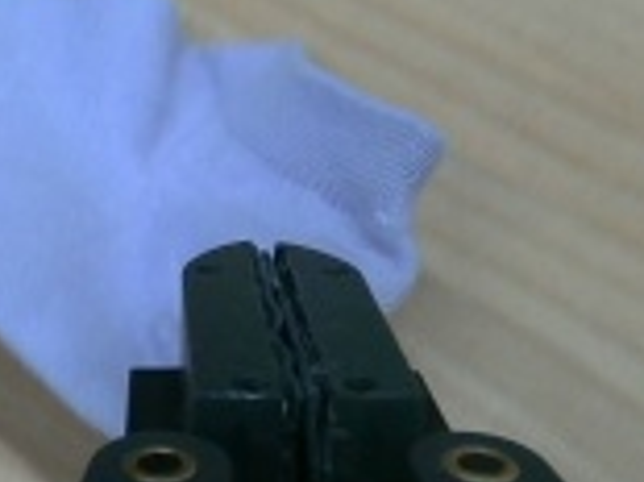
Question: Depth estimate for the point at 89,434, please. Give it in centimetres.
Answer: Estimated at 13.2 centimetres.

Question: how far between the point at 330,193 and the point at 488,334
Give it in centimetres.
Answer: Roughly 3.4 centimetres in a straight line.

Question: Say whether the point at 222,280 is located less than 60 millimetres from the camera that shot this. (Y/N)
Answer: N

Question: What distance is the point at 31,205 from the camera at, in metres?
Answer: Somewhere near 0.140 metres.

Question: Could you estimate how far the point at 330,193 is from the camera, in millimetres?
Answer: I'd estimate 143 millimetres.

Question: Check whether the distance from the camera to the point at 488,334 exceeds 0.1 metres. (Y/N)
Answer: Y

